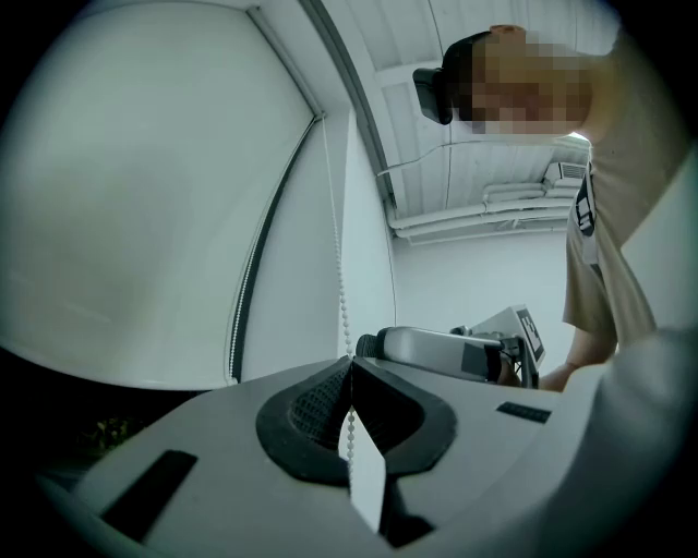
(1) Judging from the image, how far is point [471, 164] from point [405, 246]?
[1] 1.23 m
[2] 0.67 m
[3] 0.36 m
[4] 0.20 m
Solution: 1
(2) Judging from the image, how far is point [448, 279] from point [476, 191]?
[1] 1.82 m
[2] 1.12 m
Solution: 2
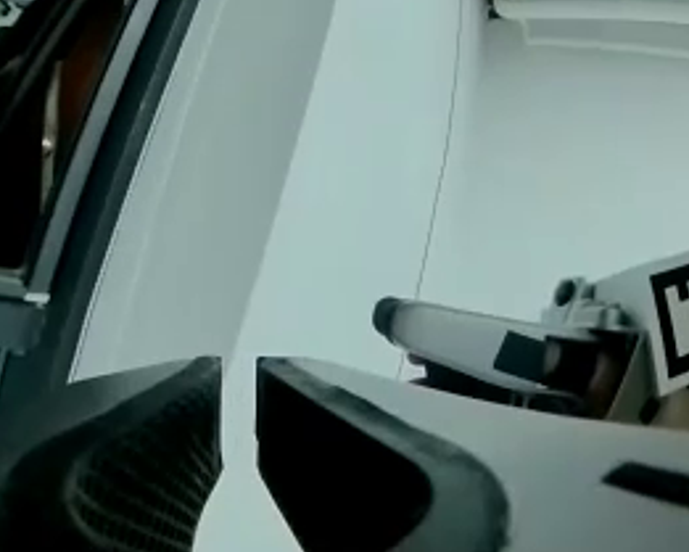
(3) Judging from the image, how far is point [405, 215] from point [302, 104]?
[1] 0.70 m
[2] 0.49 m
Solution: 2
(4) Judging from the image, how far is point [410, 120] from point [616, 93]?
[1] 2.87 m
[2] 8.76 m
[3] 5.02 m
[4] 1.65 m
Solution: 4
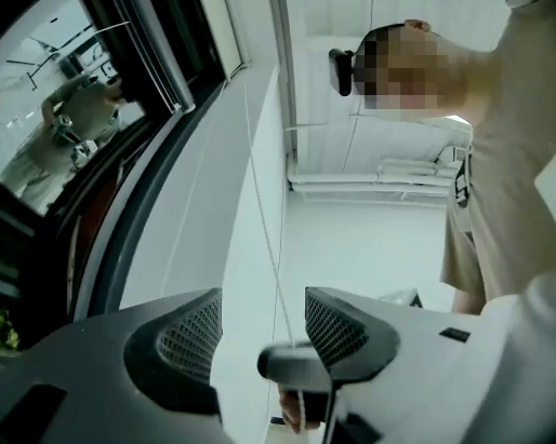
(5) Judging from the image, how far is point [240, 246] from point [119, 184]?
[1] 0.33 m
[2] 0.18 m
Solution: 1
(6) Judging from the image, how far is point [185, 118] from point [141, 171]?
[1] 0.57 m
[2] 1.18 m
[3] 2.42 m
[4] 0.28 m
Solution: 4
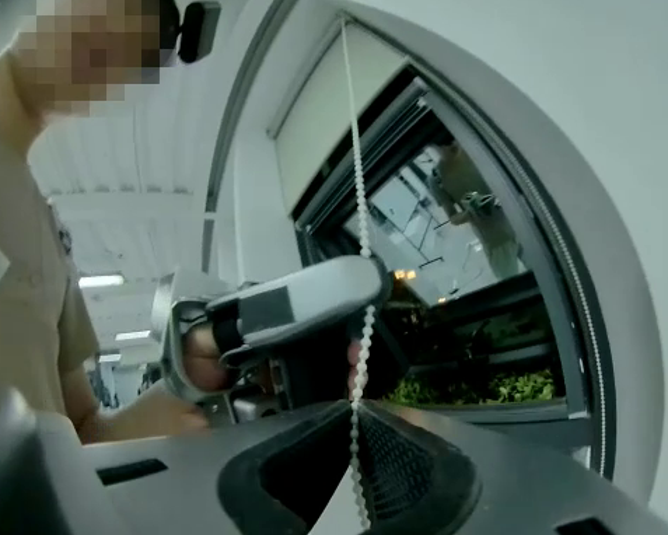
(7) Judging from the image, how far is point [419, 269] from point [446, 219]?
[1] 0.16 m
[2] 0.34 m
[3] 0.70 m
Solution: 2
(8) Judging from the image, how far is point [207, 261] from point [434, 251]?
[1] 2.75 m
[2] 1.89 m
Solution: 1
